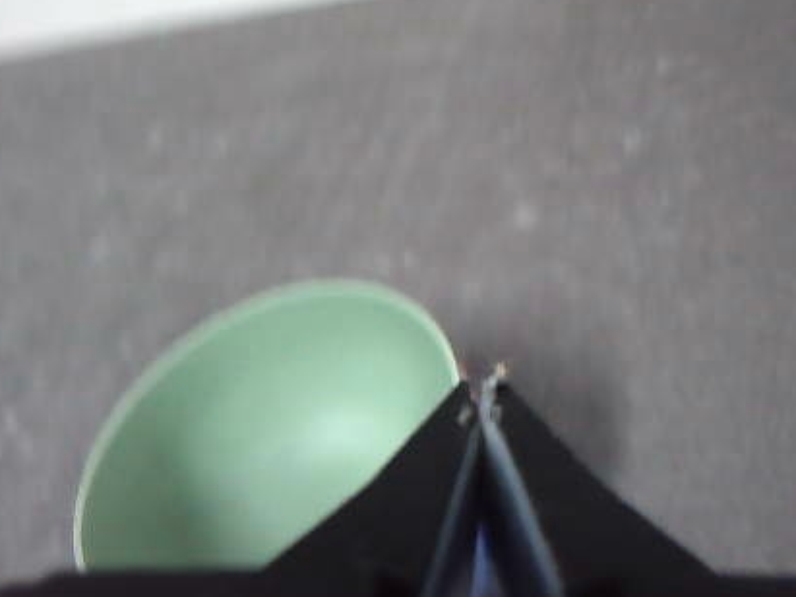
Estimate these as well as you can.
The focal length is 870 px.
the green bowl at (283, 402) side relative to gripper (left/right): left
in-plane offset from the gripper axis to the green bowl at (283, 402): left 8.8 cm / down 13.9 cm
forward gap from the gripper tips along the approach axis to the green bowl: 22.1 cm
